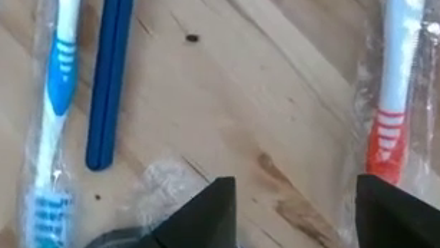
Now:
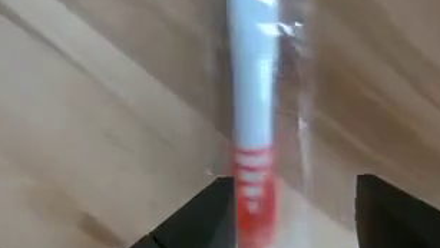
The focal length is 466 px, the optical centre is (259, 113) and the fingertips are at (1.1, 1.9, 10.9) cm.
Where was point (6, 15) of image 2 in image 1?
[236, 8]
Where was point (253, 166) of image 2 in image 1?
[390, 125]
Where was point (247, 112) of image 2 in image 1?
[390, 84]
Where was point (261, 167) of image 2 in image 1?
[396, 125]
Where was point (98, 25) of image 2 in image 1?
[293, 18]
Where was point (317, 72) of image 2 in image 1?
out of view
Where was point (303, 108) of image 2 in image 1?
[432, 92]
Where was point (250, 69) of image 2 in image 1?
[396, 52]
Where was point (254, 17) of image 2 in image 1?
[403, 16]
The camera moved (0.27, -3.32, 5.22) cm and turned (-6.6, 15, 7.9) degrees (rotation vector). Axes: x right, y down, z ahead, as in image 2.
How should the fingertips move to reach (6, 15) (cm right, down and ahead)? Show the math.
Match in image 1: (236, 8)
Lens distortion: small
With the camera's turn undone = (236, 8) rotated by (6.6, -15, -7.9) degrees = (86, -44)
Disparity in x = 86 - 6 = 80 px
Pixels from centre = 86 - 259 = -173 px
Depth = (focal length * move right - pixels from centre * move ahead) / disparity = (466 * 0.27 - (-173) * 5.22) / 80 = (125.82 - (-903.06)) / 80 = 1028.88 / 80 = 12.9 cm
Right of the camera = (x - centre x) * depth / focal length = (6 - 259) * 12.9 / 466 = -7.0 cm
Down from the camera = (y - centre y) * depth / focal length = (15 - 113) * 12.9 / 466 = -2.7 cm
From the fingertips = (right, down, depth) - fingertips = (-7.0, -2.7, 12.9) - (1.1, 1.9, 10.9) = (-8.1, -4.6, 2.0) cm
Would closing now pinch that exact spot? no
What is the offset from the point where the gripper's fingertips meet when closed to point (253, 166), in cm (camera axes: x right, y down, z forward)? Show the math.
Match in image 1: (390, 125)
Lens distortion: small
With the camera's turn undone = (390, 125) rotated by (6.6, -15, -7.9) degrees = (262, 62)
Disparity in y = 62 - 166 = -104 px
Pixels from centre = 62 - 113 = -51 px
Depth = (focal length * move down - pixels from centre * move ahead) / disparity = (466 * (-3.32) - (-51) * 5.22) / (-104) = (-1547.12 - (-266.22)) / (-104) = -1280.9 / (-104) = 12.3 cm
Right of the camera = (x - centre x) * depth / focal length = (253 - 259) * 12.3 / 466 = -0.2 cm
Down from the camera = (y - centre y) * depth / focal length = (166 - 113) * 12.3 / 466 = 1.4 cm
From the fingertips = (right, down, depth) - fingertips = (-0.2, 1.4, 12.3) - (1.1, 1.9, 10.9) = (-1.3, -0.5, 1.4) cm
Would closing now pinch that exact spot? maybe
